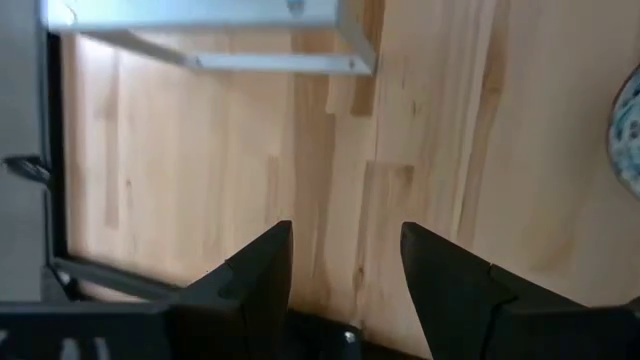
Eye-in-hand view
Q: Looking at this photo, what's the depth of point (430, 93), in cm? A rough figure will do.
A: About 28 cm.
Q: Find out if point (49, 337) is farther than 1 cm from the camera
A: Yes.
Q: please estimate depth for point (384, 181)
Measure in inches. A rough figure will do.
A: About 12 in.
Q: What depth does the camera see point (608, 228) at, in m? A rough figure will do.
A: About 0.26 m.
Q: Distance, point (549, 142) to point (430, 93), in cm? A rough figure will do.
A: About 10 cm.
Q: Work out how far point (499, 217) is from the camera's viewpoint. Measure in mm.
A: About 278 mm.
